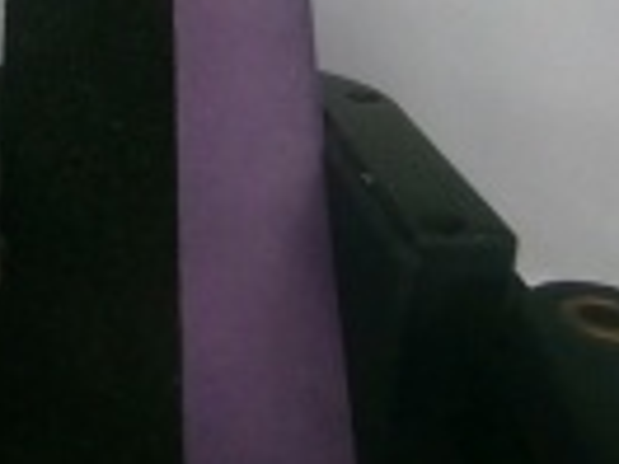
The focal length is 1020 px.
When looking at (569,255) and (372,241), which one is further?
(569,255)

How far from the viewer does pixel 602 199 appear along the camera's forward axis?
0.153 meters

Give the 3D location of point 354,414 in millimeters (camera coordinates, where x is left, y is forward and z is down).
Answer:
(-3, 83, 14)

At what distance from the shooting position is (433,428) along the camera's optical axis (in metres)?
0.080

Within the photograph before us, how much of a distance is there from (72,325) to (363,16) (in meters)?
0.088

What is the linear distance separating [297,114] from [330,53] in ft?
0.211

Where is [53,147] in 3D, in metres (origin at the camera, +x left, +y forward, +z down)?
(0.021, 0.082, -0.007)

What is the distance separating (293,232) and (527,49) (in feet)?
0.276

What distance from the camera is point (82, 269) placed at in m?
0.080

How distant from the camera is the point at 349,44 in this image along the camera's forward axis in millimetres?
152

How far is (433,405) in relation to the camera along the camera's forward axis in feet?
0.259

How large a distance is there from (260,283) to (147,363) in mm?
11

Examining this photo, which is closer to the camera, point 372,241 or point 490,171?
point 372,241

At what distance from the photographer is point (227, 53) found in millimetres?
88

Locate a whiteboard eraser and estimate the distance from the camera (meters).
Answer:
(175, 152), 0.084 meters

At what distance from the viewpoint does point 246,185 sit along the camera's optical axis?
8.5 centimetres

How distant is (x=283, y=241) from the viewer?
8.4 cm
